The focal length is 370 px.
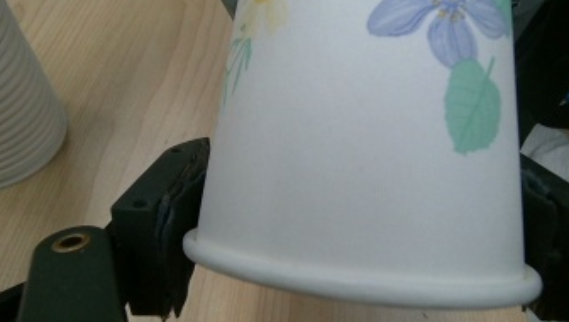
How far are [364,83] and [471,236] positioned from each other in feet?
0.10

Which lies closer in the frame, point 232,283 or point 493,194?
point 493,194

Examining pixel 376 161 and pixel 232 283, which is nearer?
pixel 376 161

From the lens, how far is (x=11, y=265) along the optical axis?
17.8cm

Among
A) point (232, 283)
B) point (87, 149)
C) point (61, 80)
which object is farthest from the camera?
point (61, 80)

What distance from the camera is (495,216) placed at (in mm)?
61

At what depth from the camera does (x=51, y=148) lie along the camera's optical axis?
0.672 ft

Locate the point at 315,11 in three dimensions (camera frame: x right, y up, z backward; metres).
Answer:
(0.006, 0.026, -0.064)

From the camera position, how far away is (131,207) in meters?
0.07

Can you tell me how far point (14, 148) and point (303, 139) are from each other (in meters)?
0.18

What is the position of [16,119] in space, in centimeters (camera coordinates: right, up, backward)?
(-12.5, 1.9, -17.6)

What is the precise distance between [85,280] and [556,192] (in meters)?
0.09

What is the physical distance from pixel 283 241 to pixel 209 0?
0.951 ft

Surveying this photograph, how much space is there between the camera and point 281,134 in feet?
0.21

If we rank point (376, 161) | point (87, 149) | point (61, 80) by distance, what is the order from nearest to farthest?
1. point (376, 161)
2. point (87, 149)
3. point (61, 80)

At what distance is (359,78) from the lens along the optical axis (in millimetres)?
60

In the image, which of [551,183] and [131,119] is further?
[131,119]

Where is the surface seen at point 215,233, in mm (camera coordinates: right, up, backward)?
(-12, -13, -67)

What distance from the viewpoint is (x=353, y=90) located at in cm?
6.0

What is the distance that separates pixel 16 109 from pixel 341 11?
0.567ft

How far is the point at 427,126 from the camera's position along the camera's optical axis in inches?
2.34

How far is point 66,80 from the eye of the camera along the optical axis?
0.786 feet

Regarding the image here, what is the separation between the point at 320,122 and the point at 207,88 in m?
0.21
